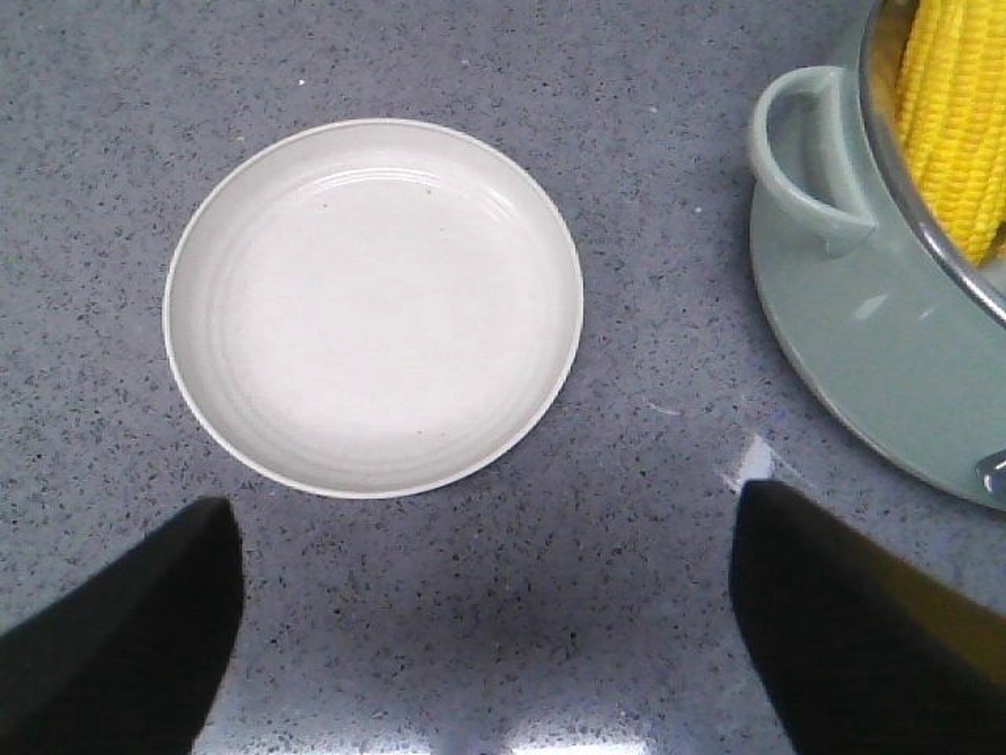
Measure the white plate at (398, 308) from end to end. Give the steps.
Physical size ~ 19.2 cm
Opposite edges: (164, 308), (582, 308)
Size in pixels = 582 - 164 = 418 px
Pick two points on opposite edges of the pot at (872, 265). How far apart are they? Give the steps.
Physical size ~ 17.8 cm
Opposite edges: (813, 66), (938, 486)
Size in pixels = sqrt((938 - 813)**2 + (486 - 66)**2) = 438 px
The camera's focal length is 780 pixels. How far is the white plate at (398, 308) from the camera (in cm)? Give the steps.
Distance = focal length * physical size / size in pixels = 780 * 19.2 / 418 = 35.8 cm
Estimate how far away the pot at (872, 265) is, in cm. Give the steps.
Distance = focal length * physical size / size in pixels = 780 * 17.8 / 438 = 31.7 cm
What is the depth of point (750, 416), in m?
0.376
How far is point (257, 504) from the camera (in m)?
0.353
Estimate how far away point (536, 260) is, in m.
0.385
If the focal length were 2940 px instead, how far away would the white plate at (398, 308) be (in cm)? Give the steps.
Distance = focal length * physical size / size in pixels = 2940 * 19.2 / 418 = 135.0 cm
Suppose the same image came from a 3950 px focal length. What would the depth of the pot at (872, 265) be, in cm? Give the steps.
Distance = focal length * physical size / size in pixels = 3950 * 17.8 / 438 = 160.5 cm
